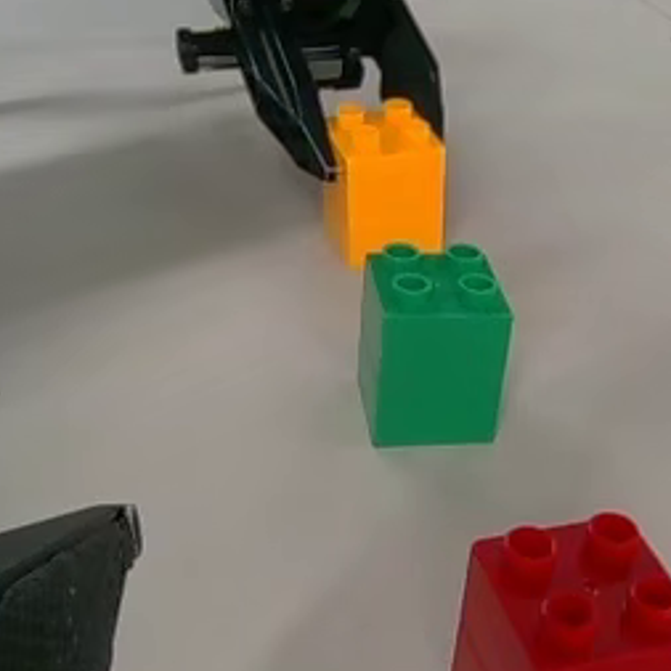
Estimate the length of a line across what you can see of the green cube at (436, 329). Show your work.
Physical span ≈ 4.7 cm
Edge pixels: (432, 443), (439, 255)
Span in pixels = √((439 - 432)² + (443 - 255)²) = 188 px
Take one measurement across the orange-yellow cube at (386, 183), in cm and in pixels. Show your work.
Physical span ≈ 3.3 cm
Edge pixels: (335, 183), (444, 183)
Span in pixels = 444 - 335 = 109 px
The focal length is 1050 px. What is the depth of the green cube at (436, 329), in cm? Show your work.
Depth = focal length × physical span / span in pixels = 1050 × 4.7 / 188 = 26.2 cm
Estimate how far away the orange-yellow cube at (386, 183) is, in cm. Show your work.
Depth = focal length × physical span / span in pixels = 1050 × 3.3 / 109 = 31.8 cm
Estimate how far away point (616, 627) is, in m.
0.169
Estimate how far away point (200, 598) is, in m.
0.215
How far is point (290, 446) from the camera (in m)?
0.258
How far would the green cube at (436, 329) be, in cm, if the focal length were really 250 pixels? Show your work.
Depth = focal length × physical span / span in pixels = 250 × 4.7 / 188 = 6.2 cm
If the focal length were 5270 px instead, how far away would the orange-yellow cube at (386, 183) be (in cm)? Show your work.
Depth = focal length × physical span / span in pixels = 5270 × 3.3 / 109 = 159.6 cm
